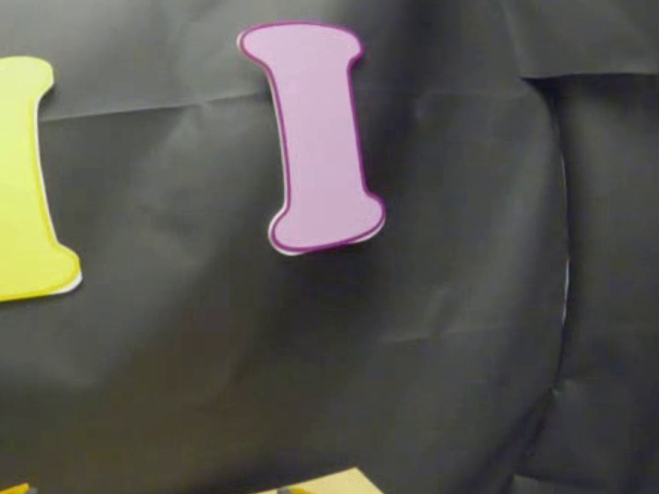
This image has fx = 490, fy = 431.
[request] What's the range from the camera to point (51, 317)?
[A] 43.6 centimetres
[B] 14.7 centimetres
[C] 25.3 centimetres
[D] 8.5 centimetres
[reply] [A] 43.6 centimetres
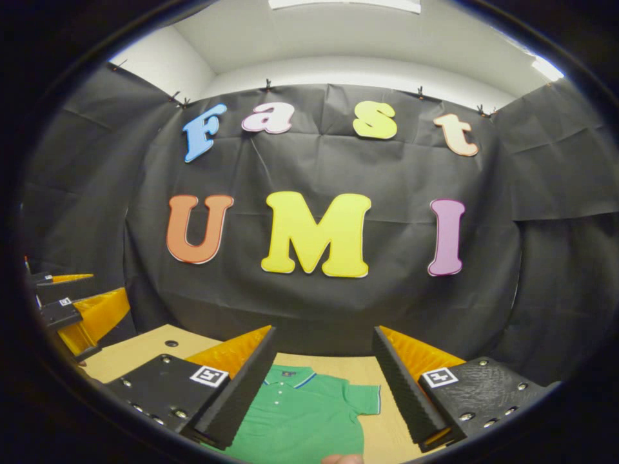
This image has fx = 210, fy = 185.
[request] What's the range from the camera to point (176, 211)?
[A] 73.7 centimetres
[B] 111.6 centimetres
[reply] [A] 73.7 centimetres
